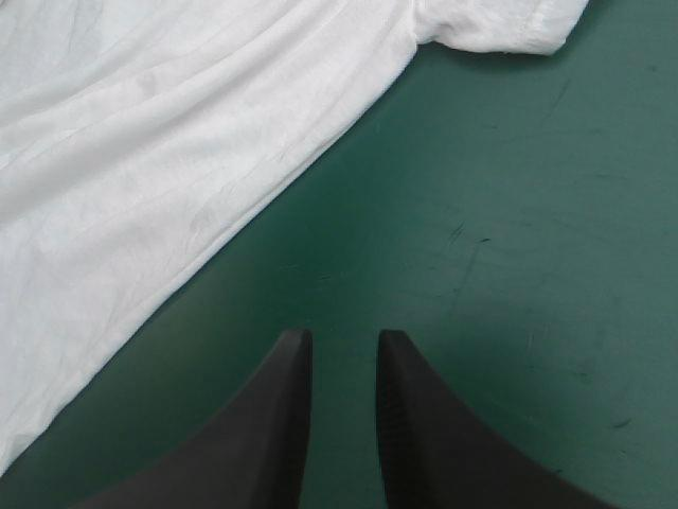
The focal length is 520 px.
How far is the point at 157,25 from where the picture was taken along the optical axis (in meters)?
0.314

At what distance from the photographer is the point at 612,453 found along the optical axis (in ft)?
0.693

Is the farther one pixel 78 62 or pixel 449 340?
pixel 78 62

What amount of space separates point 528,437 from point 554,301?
0.058m

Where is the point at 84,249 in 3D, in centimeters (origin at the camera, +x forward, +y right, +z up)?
(29.5, -14.2, -1.1)

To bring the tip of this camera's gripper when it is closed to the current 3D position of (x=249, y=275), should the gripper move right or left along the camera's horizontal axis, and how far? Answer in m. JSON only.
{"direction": "left", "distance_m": 0.047}

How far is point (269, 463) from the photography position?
0.069 meters

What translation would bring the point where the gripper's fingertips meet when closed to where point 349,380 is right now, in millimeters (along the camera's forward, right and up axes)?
(124, 4, -38)

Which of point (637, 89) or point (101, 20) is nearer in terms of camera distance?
point (637, 89)

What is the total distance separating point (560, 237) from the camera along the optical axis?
0.762ft

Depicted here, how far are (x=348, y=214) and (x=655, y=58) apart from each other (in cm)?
15.6

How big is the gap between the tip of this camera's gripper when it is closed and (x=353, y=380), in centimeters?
12.9

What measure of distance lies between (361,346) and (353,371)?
1.2cm

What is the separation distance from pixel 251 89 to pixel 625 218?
0.196 meters

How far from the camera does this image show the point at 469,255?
242mm

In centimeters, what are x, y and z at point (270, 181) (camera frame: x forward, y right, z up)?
(27.6, -3.5, 2.5)

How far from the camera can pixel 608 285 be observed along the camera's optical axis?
22.3 cm

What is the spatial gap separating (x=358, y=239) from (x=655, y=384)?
0.138 meters

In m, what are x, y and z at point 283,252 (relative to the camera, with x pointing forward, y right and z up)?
(0.269, -0.028, -0.012)

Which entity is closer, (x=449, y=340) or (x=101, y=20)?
(x=449, y=340)

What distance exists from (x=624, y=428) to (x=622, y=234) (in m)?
0.079

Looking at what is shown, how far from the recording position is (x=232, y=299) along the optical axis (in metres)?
0.272

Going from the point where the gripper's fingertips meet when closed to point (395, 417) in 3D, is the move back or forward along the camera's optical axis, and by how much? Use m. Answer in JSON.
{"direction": "back", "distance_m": 0.029}

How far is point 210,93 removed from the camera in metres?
0.287

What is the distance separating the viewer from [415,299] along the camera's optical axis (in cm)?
24.5
